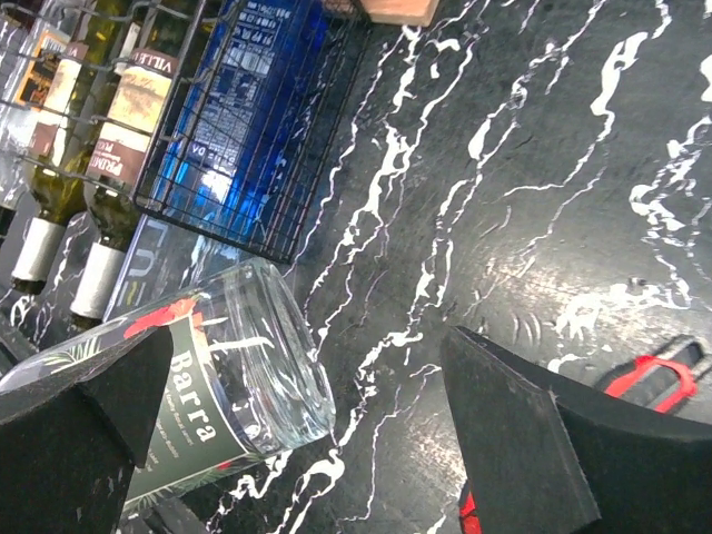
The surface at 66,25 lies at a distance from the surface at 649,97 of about 0.49m.
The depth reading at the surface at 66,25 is 0.44m.
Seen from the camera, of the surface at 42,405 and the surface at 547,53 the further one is the surface at 547,53.
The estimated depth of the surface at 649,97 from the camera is 0.29m.
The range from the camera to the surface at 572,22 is 0.32m.
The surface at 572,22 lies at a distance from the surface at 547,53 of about 0.02m.
